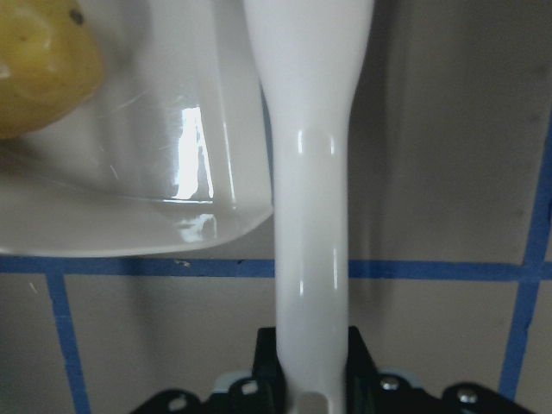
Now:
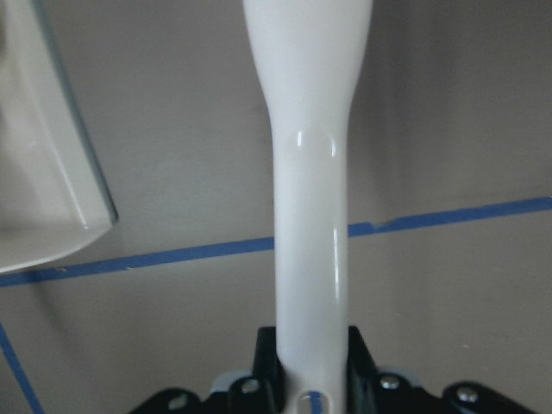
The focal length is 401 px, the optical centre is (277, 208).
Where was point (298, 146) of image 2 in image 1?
moved
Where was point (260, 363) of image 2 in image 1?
on the gripper
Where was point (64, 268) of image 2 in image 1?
[181, 263]
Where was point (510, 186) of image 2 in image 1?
out of view
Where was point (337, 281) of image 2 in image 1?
moved
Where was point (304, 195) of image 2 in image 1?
moved
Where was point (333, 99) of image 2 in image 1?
moved
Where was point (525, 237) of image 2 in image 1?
out of view
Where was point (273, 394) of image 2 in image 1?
on the gripper
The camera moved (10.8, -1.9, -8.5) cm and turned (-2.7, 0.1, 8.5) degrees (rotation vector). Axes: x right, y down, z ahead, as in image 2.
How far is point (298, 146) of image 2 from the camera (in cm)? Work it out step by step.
Same point in image 1: it moved, so can't triangulate
Depth by eye ~ 12.7 cm
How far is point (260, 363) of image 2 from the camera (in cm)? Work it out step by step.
Same point in image 1: it moves with the camera, so can't triangulate
Depth by eye ~ 13.0 cm
